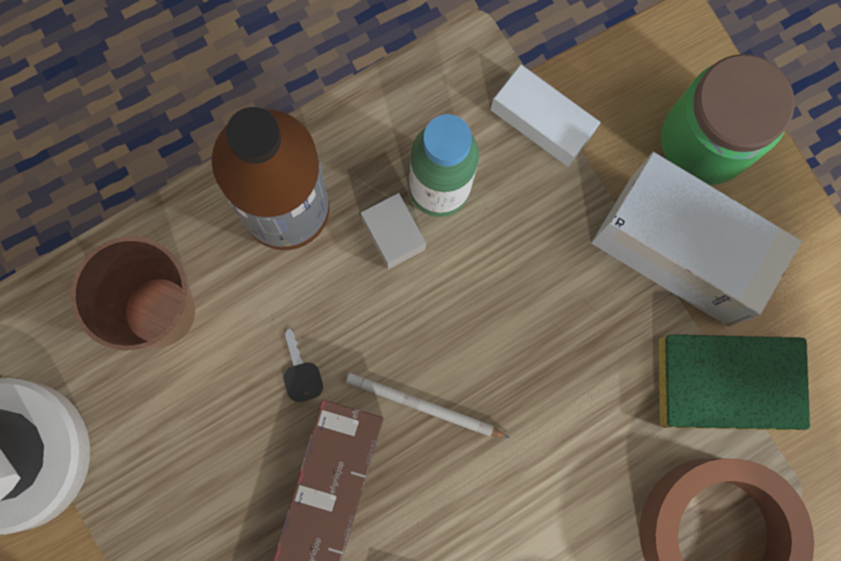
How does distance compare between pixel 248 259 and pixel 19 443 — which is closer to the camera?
pixel 19 443

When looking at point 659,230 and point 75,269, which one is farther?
point 75,269

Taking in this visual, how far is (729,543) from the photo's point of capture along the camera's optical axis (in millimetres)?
750

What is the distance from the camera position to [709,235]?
0.714 meters

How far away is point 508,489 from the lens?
2.468 ft

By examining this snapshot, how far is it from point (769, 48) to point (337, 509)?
1.228 m

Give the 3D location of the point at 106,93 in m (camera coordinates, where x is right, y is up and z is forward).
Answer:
(-0.478, 0.285, 1.614)

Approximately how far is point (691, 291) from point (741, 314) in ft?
0.125

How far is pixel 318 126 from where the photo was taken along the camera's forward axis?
31.20 inches

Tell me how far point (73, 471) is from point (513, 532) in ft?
1.004

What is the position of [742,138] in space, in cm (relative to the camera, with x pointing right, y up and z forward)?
(21.3, 9.4, 70.1)

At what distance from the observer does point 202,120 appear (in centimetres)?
161.0

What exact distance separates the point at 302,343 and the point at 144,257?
128 millimetres

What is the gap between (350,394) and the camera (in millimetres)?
761

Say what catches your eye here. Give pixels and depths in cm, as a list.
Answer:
- box (544,115): 76.9 cm
- bottle (272,177): 62.9 cm

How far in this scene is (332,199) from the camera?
78.4 cm

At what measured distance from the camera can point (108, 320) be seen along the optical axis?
72.4 centimetres

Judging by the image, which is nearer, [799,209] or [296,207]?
[296,207]
